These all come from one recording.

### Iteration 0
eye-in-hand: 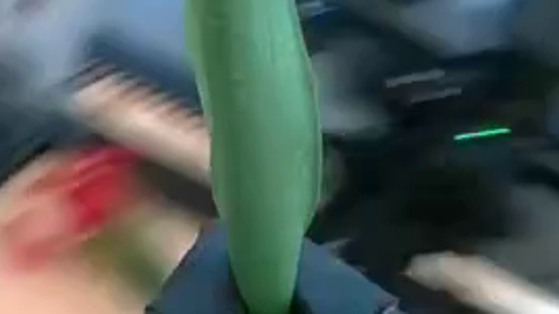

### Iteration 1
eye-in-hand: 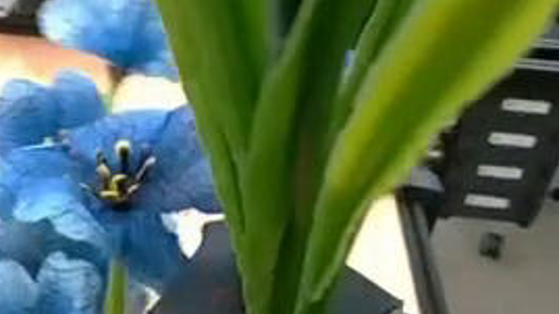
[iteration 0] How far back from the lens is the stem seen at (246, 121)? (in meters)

The camera is 0.08 m from the stem seen at (246, 121).

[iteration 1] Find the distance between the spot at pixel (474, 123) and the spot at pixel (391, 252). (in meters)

I get 0.30 m.

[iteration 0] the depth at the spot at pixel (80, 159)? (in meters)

Looks like 0.67 m.

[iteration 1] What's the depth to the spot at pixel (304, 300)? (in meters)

0.08 m from the camera.

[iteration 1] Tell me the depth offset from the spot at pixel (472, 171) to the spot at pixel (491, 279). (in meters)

The spot at pixel (491, 279) sits 0.93 m further back.

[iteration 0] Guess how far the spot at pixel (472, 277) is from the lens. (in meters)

It's 0.76 m away.

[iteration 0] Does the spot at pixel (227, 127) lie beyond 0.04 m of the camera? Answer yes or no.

Yes

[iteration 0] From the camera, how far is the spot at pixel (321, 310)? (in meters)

The spot at pixel (321, 310) sits about 0.08 m away.

